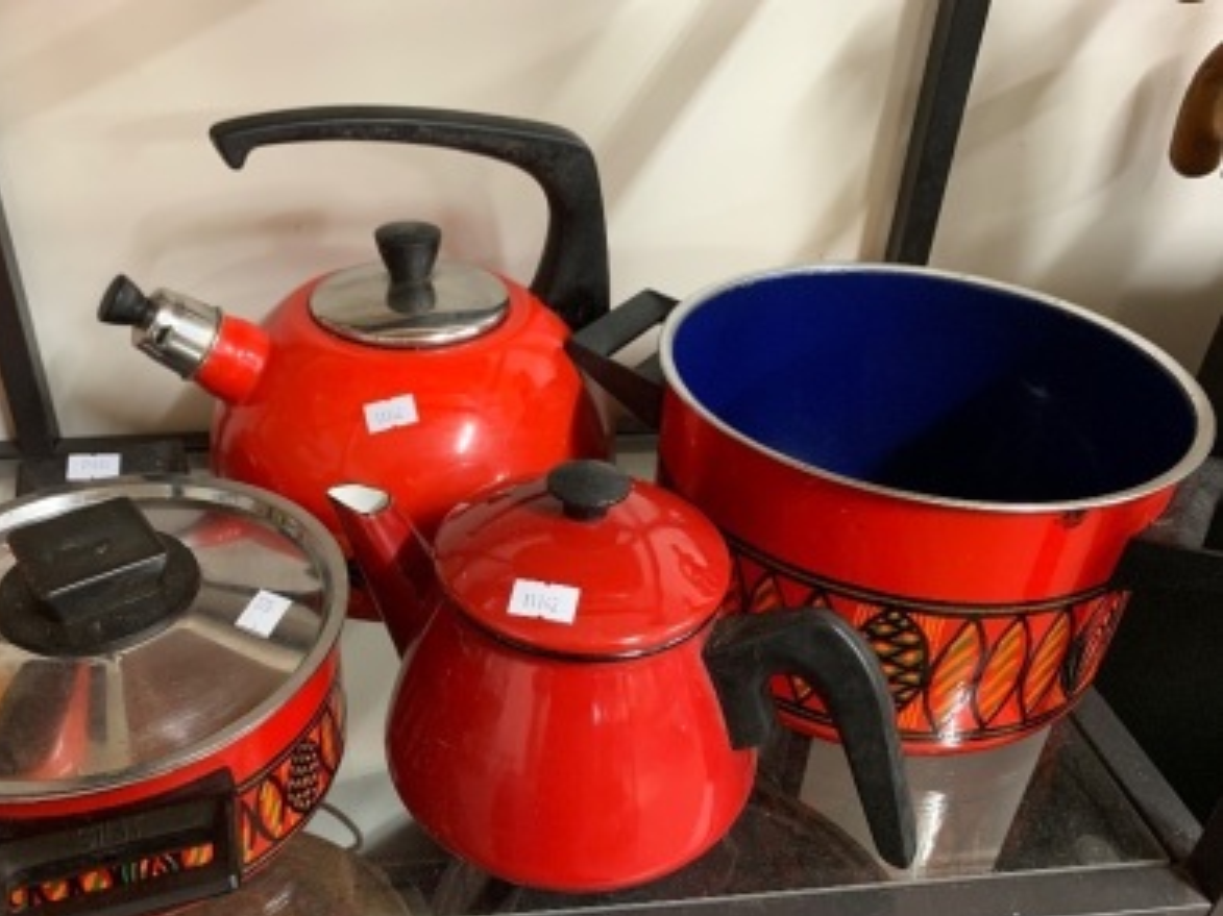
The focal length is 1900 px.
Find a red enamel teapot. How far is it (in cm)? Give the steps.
Position in the image: (598, 679)
Endpoints: (361, 567), (905, 792)
Size in pixels = √((905 − 361)² + (792 − 567)²) = 589 px
Actual size ≈ 21.6 cm
Distance = focal length × actual size / size in pixels = 1900 × 21.6 / 589 = 69.7 cm
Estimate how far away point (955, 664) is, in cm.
73.4
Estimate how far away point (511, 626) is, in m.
0.68
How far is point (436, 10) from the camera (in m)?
0.88
